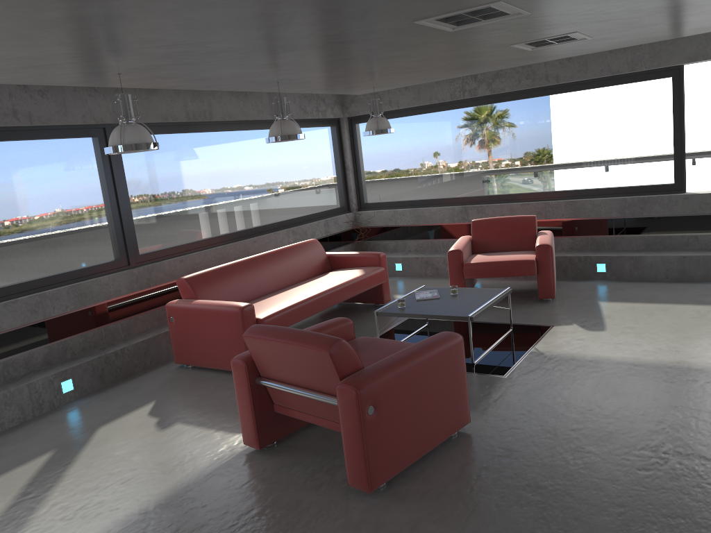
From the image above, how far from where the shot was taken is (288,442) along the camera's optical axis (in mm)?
4209

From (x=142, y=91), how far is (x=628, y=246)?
6045 mm

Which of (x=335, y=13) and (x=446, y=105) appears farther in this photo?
(x=446, y=105)

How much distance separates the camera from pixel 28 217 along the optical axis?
5646mm

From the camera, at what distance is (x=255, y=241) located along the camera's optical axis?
26.1 feet

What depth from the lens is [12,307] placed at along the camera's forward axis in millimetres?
5388

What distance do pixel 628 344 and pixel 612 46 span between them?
3009 millimetres

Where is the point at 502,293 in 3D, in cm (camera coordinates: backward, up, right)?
(-583, -26, 139)

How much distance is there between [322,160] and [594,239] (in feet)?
13.4

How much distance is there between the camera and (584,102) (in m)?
7.88

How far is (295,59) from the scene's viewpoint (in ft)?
15.5

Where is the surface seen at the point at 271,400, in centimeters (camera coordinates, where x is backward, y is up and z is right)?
(-411, -89, -56)

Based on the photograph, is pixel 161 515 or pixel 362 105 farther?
pixel 362 105

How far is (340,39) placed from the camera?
13.5ft

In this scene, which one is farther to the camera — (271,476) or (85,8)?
(271,476)

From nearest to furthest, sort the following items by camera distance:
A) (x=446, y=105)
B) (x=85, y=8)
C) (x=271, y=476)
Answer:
(x=85, y=8) → (x=271, y=476) → (x=446, y=105)

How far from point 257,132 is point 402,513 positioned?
606 centimetres

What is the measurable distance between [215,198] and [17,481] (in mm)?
4187

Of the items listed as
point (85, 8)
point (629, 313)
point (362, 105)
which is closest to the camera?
point (85, 8)

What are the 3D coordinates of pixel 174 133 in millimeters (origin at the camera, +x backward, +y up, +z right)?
(-7050, 1522, -2071)

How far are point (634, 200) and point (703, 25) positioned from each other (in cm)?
258

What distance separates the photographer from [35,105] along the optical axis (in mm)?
5545

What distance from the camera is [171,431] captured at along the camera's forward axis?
4616mm
